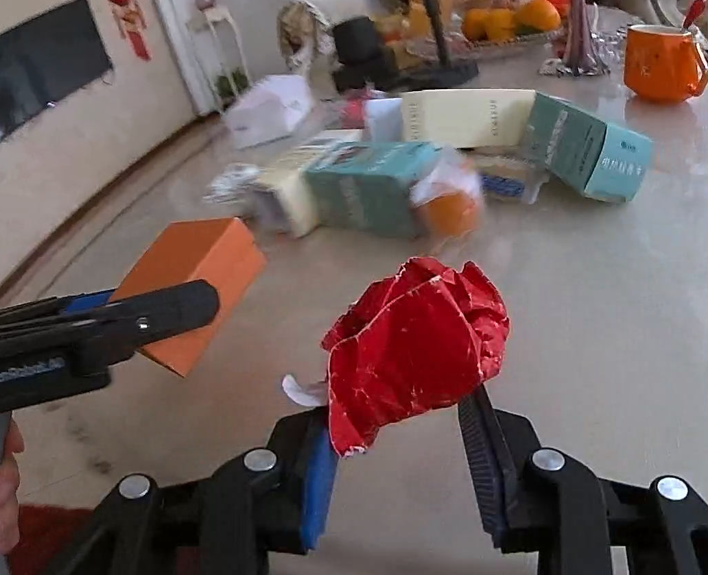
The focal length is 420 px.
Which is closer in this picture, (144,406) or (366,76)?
(144,406)

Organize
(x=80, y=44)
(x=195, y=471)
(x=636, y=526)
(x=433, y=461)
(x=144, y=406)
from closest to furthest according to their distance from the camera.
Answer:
(x=636, y=526) → (x=433, y=461) → (x=195, y=471) → (x=144, y=406) → (x=80, y=44)

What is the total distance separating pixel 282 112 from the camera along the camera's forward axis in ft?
1.74

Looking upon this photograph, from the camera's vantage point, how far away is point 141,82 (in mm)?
2809

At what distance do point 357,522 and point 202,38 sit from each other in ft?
12.67

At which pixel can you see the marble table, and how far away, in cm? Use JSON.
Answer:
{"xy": [671, 338], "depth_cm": 15.0}

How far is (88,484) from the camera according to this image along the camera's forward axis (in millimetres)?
199

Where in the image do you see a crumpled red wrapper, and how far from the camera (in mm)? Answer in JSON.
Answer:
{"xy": [417, 351], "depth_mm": 100}

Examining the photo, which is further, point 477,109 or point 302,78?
point 302,78

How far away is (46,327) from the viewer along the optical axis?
98 mm

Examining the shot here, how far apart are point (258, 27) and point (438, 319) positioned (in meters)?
3.66

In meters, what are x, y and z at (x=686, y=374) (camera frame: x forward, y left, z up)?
(0.134, -0.139, -0.039)

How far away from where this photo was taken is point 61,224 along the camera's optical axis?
2465mm

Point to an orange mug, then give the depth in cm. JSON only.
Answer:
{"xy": [665, 60], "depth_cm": 29.3}

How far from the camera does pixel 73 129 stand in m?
2.40

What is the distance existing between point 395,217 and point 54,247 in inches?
117.17

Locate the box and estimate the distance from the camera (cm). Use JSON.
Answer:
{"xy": [191, 269], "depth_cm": 15.3}

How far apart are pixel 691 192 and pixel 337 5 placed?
1743mm

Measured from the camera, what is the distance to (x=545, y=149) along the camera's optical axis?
0.25 metres

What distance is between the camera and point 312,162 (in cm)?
29.4

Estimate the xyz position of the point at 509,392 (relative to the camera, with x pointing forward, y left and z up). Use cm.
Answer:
(16.5, -6.5, -4.5)
